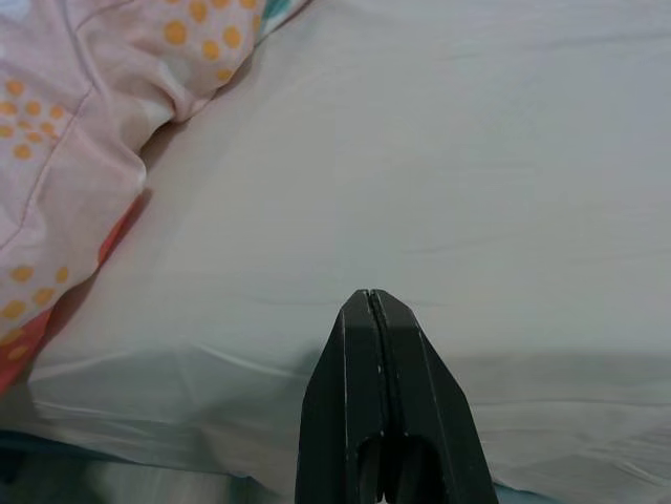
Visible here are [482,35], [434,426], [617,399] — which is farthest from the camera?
[482,35]

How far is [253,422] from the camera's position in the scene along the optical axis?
0.239 meters

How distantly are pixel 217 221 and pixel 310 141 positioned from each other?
3.08 inches

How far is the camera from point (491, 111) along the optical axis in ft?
0.838

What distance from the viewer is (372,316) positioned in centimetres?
8.9

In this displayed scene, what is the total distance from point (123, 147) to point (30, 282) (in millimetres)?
90

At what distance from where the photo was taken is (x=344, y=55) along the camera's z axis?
32.7cm

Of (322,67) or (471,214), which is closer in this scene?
(471,214)

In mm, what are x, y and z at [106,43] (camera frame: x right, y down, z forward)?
(-135, -121, 254)

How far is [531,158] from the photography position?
0.742ft

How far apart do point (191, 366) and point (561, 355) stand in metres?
0.175

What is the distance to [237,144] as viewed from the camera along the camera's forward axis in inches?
11.29

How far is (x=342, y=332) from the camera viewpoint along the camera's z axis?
0.277 feet

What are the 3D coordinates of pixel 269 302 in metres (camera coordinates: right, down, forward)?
(-0.032, 0.028, 0.217)

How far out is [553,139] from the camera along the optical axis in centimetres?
23.2

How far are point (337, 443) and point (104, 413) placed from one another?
24.7cm

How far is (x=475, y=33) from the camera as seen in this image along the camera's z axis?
0.311m

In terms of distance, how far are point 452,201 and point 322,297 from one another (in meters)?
0.083

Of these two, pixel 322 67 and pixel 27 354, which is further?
pixel 322 67

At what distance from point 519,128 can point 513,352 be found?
0.133 metres

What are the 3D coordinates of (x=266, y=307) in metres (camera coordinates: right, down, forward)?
(-0.033, 0.030, 0.216)

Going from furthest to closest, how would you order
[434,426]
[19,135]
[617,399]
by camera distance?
[19,135] → [617,399] → [434,426]

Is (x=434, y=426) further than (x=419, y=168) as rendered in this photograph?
No
